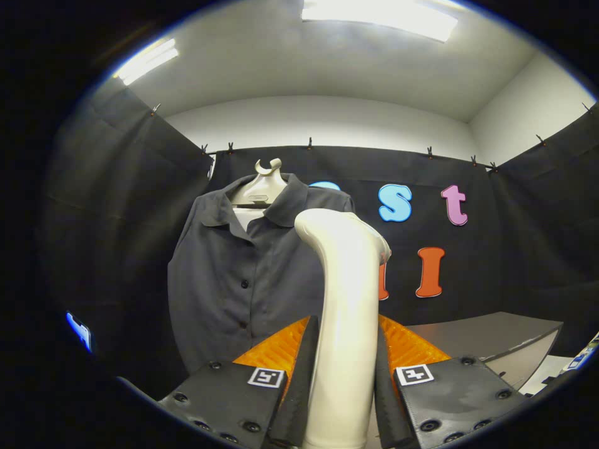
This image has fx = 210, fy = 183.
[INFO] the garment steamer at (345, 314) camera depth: 100 mm
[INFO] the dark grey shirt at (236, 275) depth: 404 mm
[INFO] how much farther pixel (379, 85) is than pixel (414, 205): 674 mm
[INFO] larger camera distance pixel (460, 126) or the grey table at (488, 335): Pixel (460, 126)
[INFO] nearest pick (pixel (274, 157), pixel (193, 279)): Pixel (193, 279)
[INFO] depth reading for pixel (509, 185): 803 mm
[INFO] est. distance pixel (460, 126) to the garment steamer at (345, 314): 2907 mm
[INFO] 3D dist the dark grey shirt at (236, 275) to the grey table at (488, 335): 665 mm
